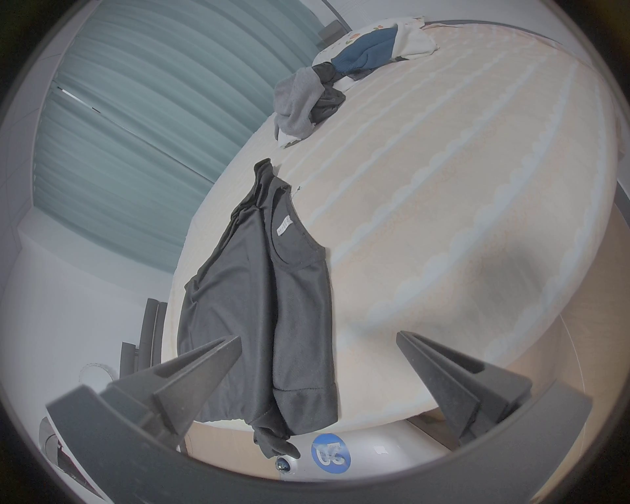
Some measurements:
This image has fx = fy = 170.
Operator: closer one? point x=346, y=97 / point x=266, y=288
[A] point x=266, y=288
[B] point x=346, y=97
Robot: A
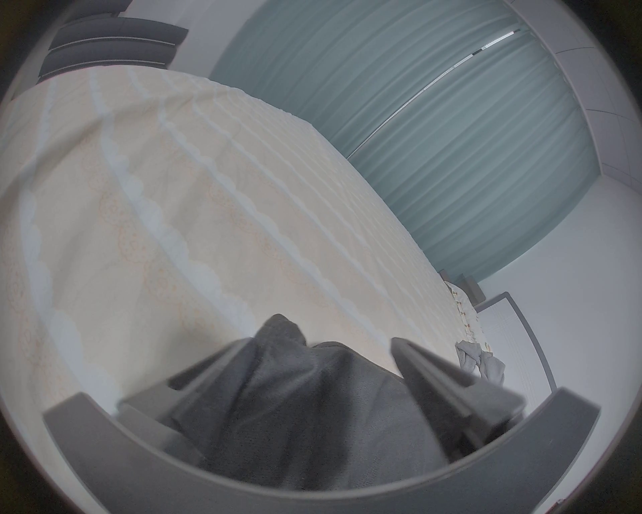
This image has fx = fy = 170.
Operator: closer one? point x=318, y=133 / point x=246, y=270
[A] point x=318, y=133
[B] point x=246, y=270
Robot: B
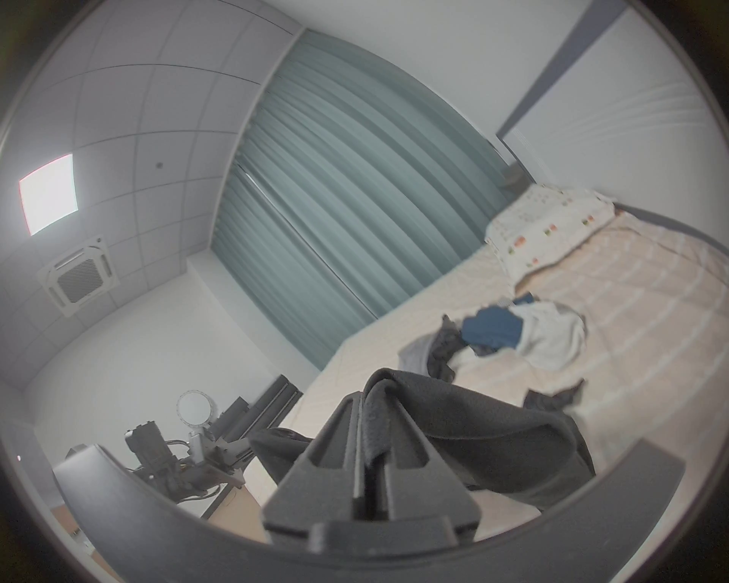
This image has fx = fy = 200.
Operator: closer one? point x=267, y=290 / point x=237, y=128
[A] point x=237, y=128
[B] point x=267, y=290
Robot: A
